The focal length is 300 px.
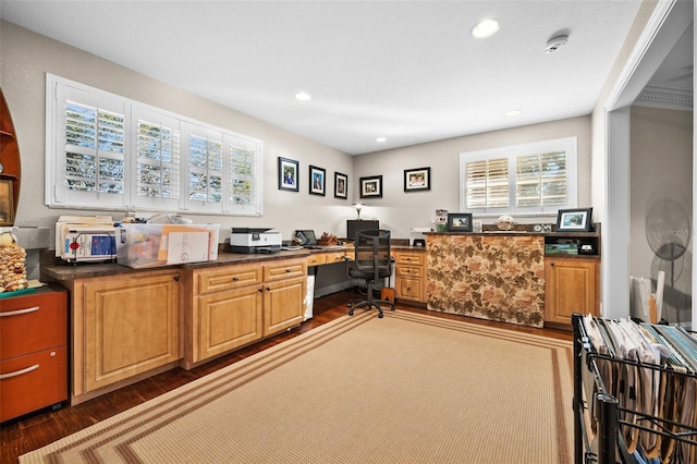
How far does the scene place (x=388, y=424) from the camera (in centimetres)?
174

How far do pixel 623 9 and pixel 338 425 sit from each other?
10.4ft

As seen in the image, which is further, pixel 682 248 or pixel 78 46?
pixel 682 248

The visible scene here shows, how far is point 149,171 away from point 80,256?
1009mm

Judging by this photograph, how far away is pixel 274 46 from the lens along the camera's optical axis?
7.80ft

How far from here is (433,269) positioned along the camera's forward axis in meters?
4.16

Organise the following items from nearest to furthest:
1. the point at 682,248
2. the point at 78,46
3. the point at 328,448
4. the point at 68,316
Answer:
the point at 328,448, the point at 68,316, the point at 78,46, the point at 682,248

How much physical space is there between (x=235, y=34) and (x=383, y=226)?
3746 millimetres

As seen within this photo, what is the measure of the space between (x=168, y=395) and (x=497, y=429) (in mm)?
2075

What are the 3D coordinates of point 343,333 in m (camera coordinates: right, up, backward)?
(-0.05, -1.07, -3.18)

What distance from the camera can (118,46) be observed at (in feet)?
7.79

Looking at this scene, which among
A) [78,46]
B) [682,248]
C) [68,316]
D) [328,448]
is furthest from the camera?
[682,248]

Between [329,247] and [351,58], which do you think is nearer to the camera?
[351,58]

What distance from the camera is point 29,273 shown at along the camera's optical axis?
219 centimetres

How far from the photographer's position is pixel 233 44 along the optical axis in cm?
235

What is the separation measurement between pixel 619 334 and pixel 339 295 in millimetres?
4399

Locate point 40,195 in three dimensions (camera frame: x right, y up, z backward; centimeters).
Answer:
(-230, 27, -225)

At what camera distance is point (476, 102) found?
3414 millimetres

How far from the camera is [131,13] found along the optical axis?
2.03 meters

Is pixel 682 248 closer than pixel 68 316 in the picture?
No

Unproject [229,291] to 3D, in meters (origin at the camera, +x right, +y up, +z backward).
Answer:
(-1.03, -0.51, -2.61)

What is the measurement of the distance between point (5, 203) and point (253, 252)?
1.74m

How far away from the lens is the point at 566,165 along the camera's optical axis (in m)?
3.89
